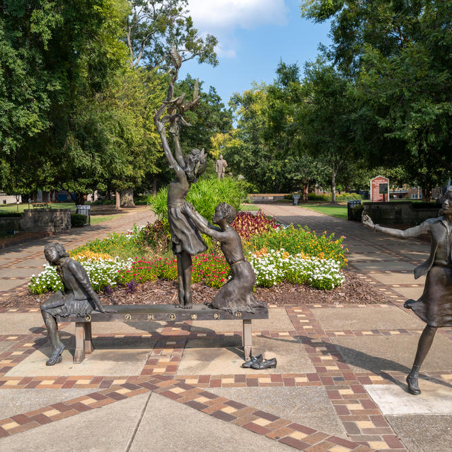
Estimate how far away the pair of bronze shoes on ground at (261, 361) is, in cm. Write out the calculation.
Opposite edges: (241, 364), (276, 364)
Real size ~ 39.5 cm
Apparent size = 276 - 241 = 35 px
Focal length ~ 460 px
Depth = focal length * real size / apparent size = 460 * 39.5 / 35 = 519.1 cm
